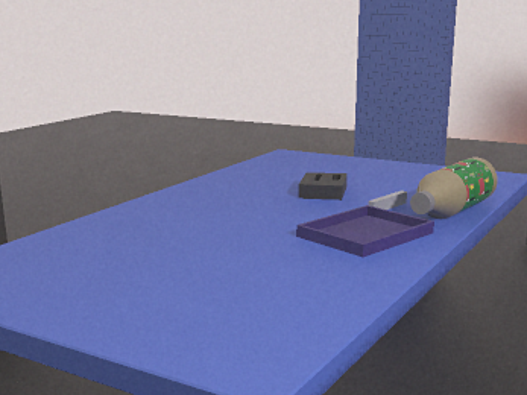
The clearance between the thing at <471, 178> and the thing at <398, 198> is 1.7 inches.
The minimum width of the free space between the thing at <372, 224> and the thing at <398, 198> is 0.5 inches.
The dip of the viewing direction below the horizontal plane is 15 degrees.
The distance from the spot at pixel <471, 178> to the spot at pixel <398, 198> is 4.5 inches.
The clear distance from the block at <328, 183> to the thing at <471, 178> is 5.1 inches.
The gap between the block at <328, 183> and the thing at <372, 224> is 3.7 inches.
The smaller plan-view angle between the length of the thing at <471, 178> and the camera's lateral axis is 51 degrees.
